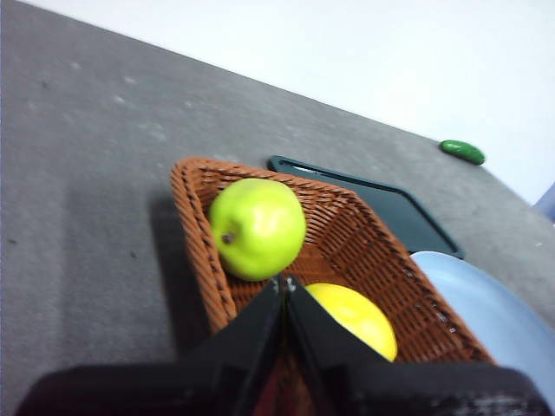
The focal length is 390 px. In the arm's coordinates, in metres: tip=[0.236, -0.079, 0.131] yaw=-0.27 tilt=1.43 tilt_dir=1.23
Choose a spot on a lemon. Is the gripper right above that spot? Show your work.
Lemon: pixel (355, 318)
Where the gripper would land: below the picture
Offset right in the picture ≈ 0.075 m
Offset up in the picture ≈ 0.069 m
Picture right, in the arm's axes = (cos(yaw), sin(yaw)) = (cos(-0.27), sin(-0.27)) = (0.964, -0.267)
Picture up, in the arm's axes = (-sin(yaw), cos(yaw)) = (0.267, 0.964)
Move = offset right × picture right + offset up × picture up = 0.075 × (0.964, -0.267) + 0.069 × (0.267, 0.964) = (0.091, 0.046) m
Goal = tip + move = (0.236, -0.079) + (0.091, 0.046) = (0.327, -0.033) m
Length of the move = √(0.091² + 0.046²) = 0.102 m
Lined up (within 0.02 m)? 0.102 ≥ 0.02, so no
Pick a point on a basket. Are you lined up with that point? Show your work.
Basket: pixel (195, 226)
Where the gripper would land: below the picture
Offset right in the picture ≈ -0.030 m
Offset up in the picture ≈ 0.098 m
Picture right, in the arm's axes = (cos(yaw), sin(yaw)) = (cos(-0.27), sin(-0.27)) = (0.964, -0.267)
Picture up, in the arm's axes = (-sin(yaw), cos(yaw)) = (0.267, 0.964)
Move = offset right × picture right + offset up × picture up = -0.030 × (0.964, -0.267) + 0.098 × (0.267, 0.964) = (-0.003, 0.102) m
Goal = tip + move = (0.236, -0.079) + (-0.003, 0.102) = (0.233, 0.023) m
Length of the move = √((-0.003)² + 0.102²) = 0.102 m
Lined up (within 0.02 m)? 0.102 ≥ 0.02, so no
